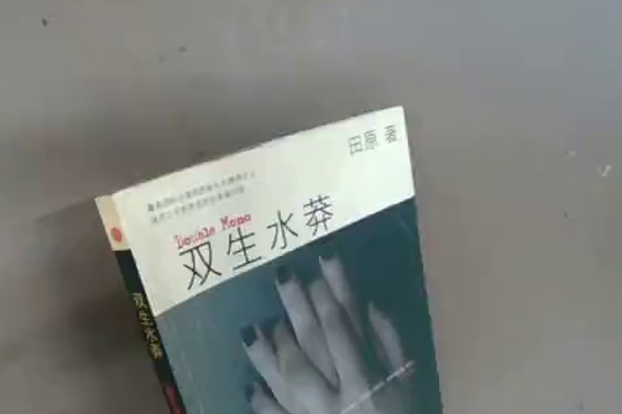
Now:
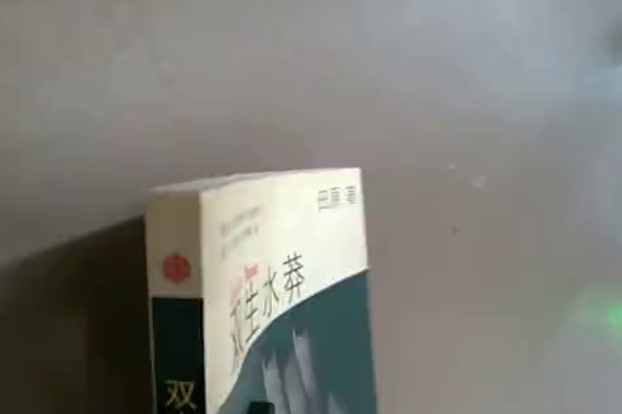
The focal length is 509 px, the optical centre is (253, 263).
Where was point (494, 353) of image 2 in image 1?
[589, 339]
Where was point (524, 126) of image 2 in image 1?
out of view
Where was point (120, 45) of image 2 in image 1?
[280, 44]
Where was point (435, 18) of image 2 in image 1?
[584, 10]
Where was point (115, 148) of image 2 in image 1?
[265, 120]
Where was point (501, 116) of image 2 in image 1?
out of view
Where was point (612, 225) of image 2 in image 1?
out of view
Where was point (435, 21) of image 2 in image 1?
[584, 12]
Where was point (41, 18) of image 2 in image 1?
[228, 27]
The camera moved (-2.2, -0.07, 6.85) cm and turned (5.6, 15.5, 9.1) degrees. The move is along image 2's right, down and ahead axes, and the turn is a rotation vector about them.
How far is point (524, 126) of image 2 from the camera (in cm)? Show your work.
Same point in image 1: out of view, so can't triangulate
Estimated depth: about 41.9 cm
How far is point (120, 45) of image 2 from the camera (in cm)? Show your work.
Same point in image 1: (280, 44)
Lens distortion: small
Corrected for the turn = (280, 44) rotated by (-5.6, -15.5, -9.1) degrees = (111, 105)
Disparity in y = 105 - 45 = 60 px
Pixels from centre = 105 - 263 = -158 px
Depth = (focal length * move down - pixels from centre * move ahead) / disparity = (509 * (-0.07) - (-158) * 6.85) / 60 = (-35.63 - (-1082.3)) / 60 = 1046.67 / 60 = 17.4 cm
